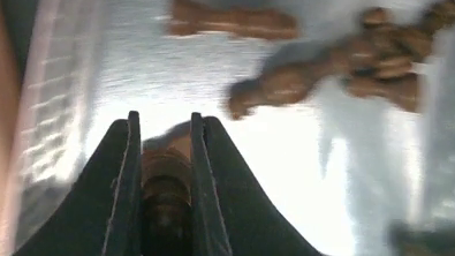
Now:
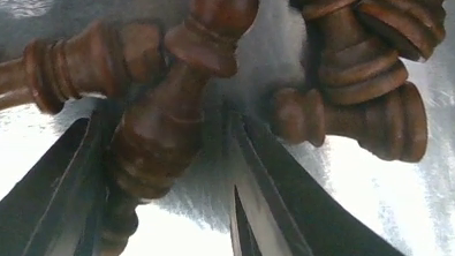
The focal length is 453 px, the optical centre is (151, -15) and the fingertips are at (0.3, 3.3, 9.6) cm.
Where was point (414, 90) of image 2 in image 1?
[415, 77]
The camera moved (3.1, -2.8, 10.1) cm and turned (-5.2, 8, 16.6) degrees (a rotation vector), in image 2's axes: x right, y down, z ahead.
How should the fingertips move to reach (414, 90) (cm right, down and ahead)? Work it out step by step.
Same point in image 1: (415, 77)
Lens distortion: small
Corrected for the turn = (415, 77) rotated by (5.2, -8, -16.6) degrees = (344, -34)
Shift in y = -34 - 90 = -124 px
Pixels from centre = -34 - (-15) = -19 px
Depth = (focal length * move down - pixels from centre * move ahead) / shift = (453 * (-2.8) - (-19) * 10.1) / (-124) = (-1268.4 - (-191.9)) / (-124) = -1076.5 / (-124) = 8.7 cm
Right of the camera = (x - centre x) * depth / focal length = (414 - 151) * 8.7 / 453 = 5.1 cm
Down from the camera = (y - centre y) * depth / focal length = (90 - (-15)) * 8.7 / 453 = 2.0 cm
From the fingertips = (right, down, depth) - fingertips = (5.1, 2.0, 8.7) - (0.3, 3.3, 9.6) = (4.8, -1.3, -0.9) cm
Between the fingers? maybe
